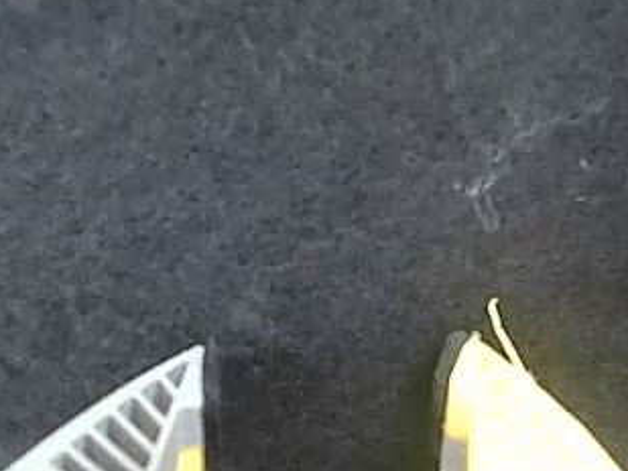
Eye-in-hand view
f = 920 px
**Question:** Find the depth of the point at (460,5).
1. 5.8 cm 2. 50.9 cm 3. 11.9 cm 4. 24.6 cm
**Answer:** 3

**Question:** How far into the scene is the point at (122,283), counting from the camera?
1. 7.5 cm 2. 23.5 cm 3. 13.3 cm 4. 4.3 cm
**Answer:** 3

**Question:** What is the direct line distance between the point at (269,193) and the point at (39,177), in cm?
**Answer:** 3.2 cm

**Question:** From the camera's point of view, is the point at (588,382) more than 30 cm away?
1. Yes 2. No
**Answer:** 2

